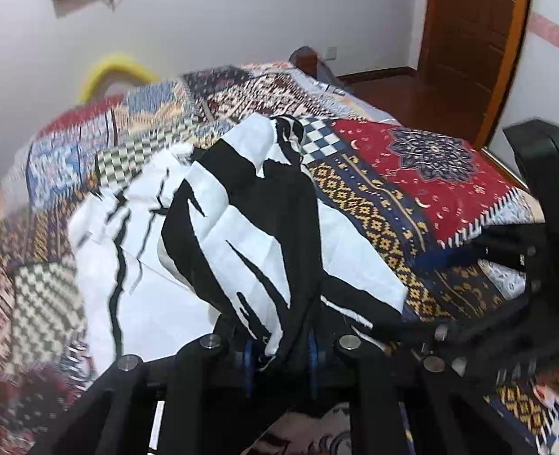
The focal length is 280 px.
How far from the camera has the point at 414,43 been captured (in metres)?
1.718

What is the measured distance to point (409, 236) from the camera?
0.754 ft

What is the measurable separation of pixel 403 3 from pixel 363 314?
2308 mm

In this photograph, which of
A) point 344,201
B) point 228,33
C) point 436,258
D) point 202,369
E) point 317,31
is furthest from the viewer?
point 317,31

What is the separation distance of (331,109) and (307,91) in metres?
0.084

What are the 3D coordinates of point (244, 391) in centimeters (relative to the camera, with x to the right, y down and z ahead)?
(-1.0, 4.5, 6.5)

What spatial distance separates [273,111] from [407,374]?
47.8 cm

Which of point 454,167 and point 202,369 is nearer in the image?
point 202,369

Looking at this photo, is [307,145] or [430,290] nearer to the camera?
[430,290]

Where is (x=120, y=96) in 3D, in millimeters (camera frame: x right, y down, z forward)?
(-379, -308, 522)

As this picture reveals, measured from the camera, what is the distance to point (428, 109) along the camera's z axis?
1.567 meters

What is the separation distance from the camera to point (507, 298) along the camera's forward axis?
0.632 ft

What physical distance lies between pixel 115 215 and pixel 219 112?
1.119ft

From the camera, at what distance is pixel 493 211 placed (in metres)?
0.232

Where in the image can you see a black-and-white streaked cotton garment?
[237, 240]

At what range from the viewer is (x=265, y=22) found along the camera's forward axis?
1173mm

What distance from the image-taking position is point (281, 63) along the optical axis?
631 millimetres

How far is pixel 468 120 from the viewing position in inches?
58.93
